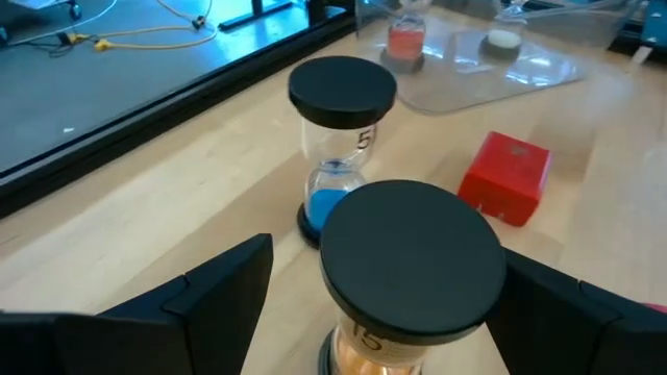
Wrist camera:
Q1. If a cord tied at the lens exactly reached the blue-sand hourglass, would it be too short for the dark round cap at (413, 254)?
[A] no
[B] yes
A1. A

Q2. For a loop over y counting up from 0 in top-left-origin pixel coordinates, which is reached first, the dark round cap at (413, 254) or the blue-sand hourglass?
[A] the blue-sand hourglass
[B] the dark round cap
A2. A

Q3. If an ultrasonic sensor beside the lens pinged both, which echo would return last: the red block at (501, 188) or the blue-sand hourglass?
[A] the blue-sand hourglass
[B] the red block
A3. B

Q4. Under the rule 'ignore the red block at (501, 188) unless it is the farther of it and the dark round cap at (413, 254) from the lens', is the red block at (501, 188) ignored?
[A] no
[B] yes
A4. A

Q5. If y increases upward from the bottom of the image, is the y of the red block at (501, 188) minus the y of the blue-sand hourglass positive or negative?
[A] positive
[B] negative
A5. B

Q6. Which is horizontally closer to the image's right edge, the blue-sand hourglass or the red block at (501, 188)?
[A] the blue-sand hourglass
[B] the red block
A6. B

